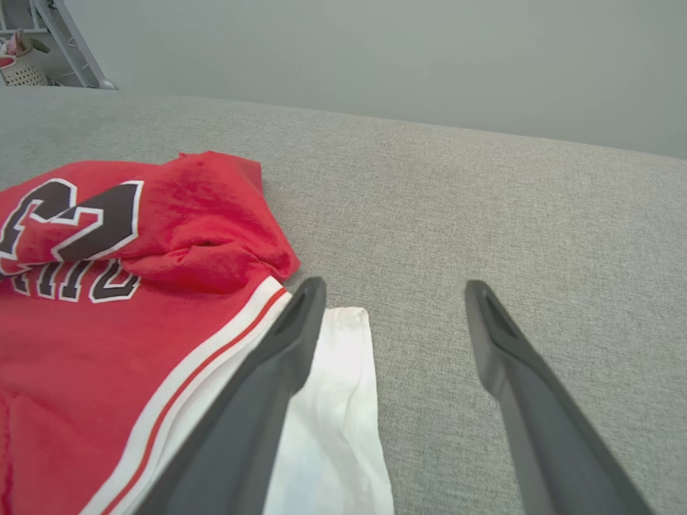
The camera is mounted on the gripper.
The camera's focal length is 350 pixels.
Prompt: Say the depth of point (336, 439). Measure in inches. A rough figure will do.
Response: It's 6 in away.

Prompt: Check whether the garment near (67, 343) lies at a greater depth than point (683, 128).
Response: No.

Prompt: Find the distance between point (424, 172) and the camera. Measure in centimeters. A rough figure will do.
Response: It's roughly 29 cm from the lens.

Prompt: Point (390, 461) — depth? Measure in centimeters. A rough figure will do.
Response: It's roughly 16 cm from the lens.

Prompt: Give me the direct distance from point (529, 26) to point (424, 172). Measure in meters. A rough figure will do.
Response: Straight line: 0.29 m.

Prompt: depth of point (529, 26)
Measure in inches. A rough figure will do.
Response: Estimated at 16 in.

